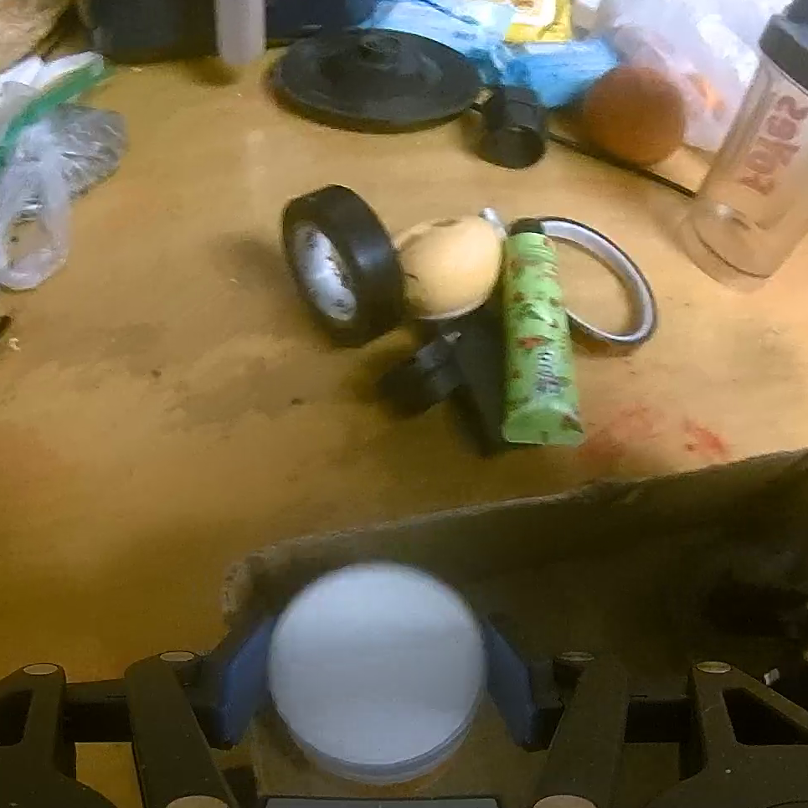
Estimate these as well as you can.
Compute the depth of the green printed tube at (x=540, y=393) in camera coordinates. Round it.
about 10 inches
The white round lid at (x=377, y=661) — how wide is it in reality? Round it.
about 2 inches
which one closer to camera, the black tape roll at (x=340, y=253) or the white round lid at (x=377, y=661)?
the white round lid
